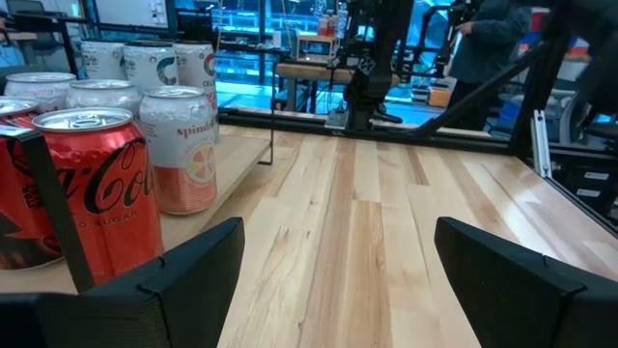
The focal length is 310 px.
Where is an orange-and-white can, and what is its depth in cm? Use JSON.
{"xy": [177, 114], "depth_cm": 28.0}
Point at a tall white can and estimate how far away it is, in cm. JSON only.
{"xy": [149, 54], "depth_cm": 36.0}
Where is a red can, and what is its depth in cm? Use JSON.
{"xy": [95, 139], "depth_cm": 19.2}
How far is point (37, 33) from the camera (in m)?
2.95
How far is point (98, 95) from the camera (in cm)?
28.8
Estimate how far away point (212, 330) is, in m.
0.08
